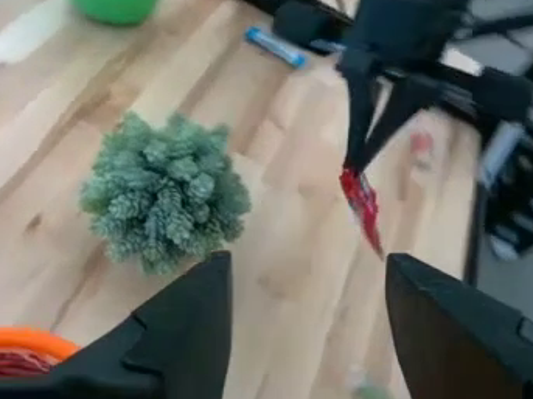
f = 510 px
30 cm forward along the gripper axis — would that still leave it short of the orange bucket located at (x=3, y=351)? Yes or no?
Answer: no
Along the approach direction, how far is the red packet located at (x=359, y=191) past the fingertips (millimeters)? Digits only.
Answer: 266
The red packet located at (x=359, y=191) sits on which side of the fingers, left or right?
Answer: right
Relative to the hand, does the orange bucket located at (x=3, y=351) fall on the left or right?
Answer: left
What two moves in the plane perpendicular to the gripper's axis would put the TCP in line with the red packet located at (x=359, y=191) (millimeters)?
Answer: 61 to the right; 81 down
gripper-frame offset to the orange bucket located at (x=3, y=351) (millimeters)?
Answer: 169 to the left; 142 down; 152 forward
